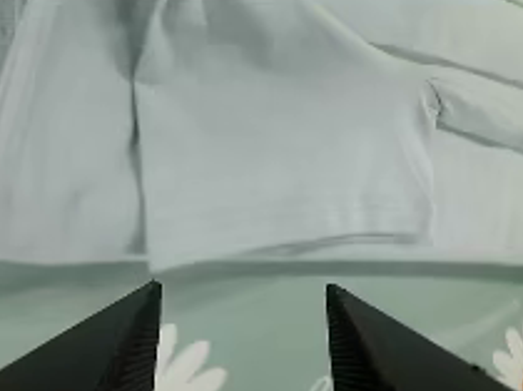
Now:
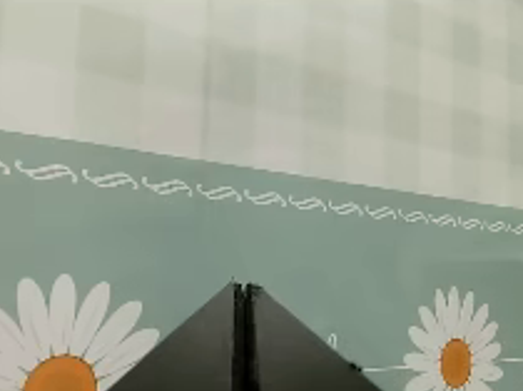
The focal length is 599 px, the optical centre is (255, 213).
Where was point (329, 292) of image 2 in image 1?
[412, 321]
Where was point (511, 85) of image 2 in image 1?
out of view
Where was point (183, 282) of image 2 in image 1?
[258, 320]
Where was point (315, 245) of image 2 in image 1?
[400, 271]
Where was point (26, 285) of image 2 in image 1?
hidden
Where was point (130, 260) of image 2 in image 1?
[203, 300]
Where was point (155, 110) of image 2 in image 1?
[235, 133]
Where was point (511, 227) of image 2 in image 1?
out of view
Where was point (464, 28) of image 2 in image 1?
out of view
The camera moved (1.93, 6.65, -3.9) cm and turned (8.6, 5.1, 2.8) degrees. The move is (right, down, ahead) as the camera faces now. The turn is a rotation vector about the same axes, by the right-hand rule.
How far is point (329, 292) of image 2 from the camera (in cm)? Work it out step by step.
Same point in image 1: (412, 321)
Lens distortion: small
Corrected for the turn = (412, 321) rotated by (-8.6, -5.1, -2.8) degrees = (368, 407)
Disparity in y = 407 - 292 = 115 px
Pixels from centre = 407 - 213 = 194 px
Depth = (focal length · move down - pixels from centre · move ahead) / disparity = (599 · 6.65 - 194 · (-3.9)) / 115 = (3983.35 - (-756.6)) / 115 = 4739.95 / 115 = 41.2 cm
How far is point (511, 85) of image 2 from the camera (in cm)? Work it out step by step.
Same point in image 1: out of view, so can't triangulate
Depth by eye ≈ 54.8 cm
